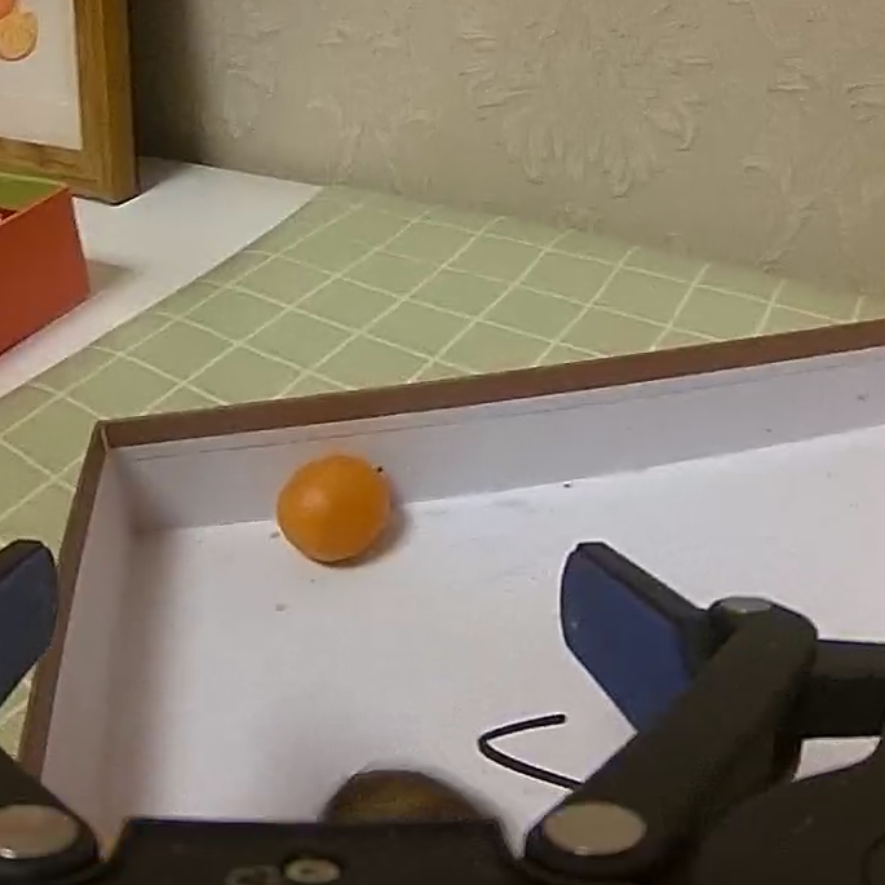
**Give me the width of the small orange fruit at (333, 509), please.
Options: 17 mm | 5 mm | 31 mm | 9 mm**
31 mm

